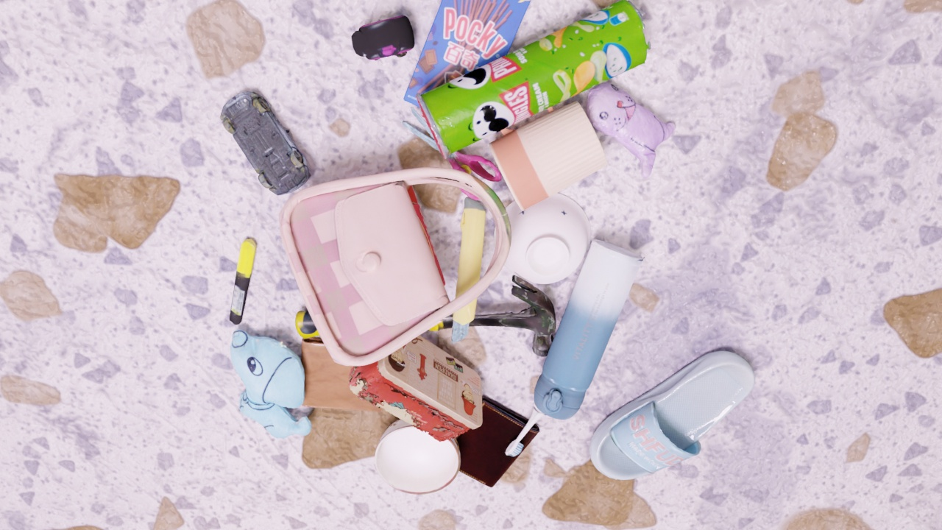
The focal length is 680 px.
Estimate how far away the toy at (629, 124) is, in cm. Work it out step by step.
Edge pixels: (588, 91), (664, 140)
True span parallel to the image plane ~ 9.9 cm
Span in pixels = sqrt((664 - 588)**2 + (140 - 91)**2) = 90 px
Distance from the camera = focal length * true span / span in pixels = 680 * 9.9 / 90 = 74.8 cm
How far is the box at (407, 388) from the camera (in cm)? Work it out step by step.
Edge pixels: (358, 366), (475, 429)
True span parallel to the image plane ~ 16.4 cm
Span in pixels = sqrt((475 - 358)**2 + (429 - 366)**2) = 133 px
Distance from the camera = focal length * true span / span in pixels = 680 * 16.4 / 133 = 83.8 cm
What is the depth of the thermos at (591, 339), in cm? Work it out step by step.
Edge pixels: (618, 246), (550, 415)
True span parallel to the image plane ~ 22.0 cm
Span in pixels = sqrt((618 - 550)**2 + (415 - 246)**2) = 182 px
Distance from the camera = focal length * true span / span in pixels = 680 * 22.0 / 182 = 82.2 cm
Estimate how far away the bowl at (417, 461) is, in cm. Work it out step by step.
Edge pixels: (376, 446), (456, 475)
True span parallel to the image plane ~ 11.5 cm
Span in pixels = sqrt((456 - 376)**2 + (475 - 446)**2) = 85 px
Distance from the camera = focal length * true span / span in pixels = 680 * 11.5 / 85 = 92.0 cm
